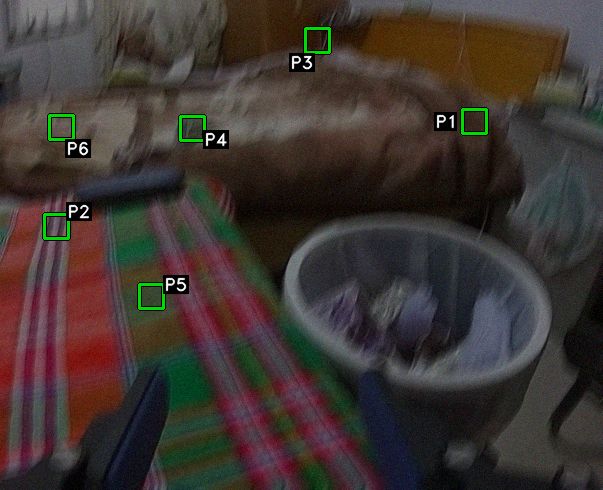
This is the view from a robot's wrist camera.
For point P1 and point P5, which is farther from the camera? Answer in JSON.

{"value": "point P1"}

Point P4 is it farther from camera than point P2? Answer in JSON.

{"value": true}

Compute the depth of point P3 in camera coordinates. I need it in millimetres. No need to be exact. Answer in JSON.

{"value_mm": 2156}

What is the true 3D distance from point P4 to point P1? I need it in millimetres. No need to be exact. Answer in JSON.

{"value_mm": 757}

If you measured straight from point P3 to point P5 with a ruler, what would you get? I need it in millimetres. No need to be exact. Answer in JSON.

{"value_mm": 2210}

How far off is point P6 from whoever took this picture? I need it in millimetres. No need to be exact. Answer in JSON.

{"value_mm": 1011}

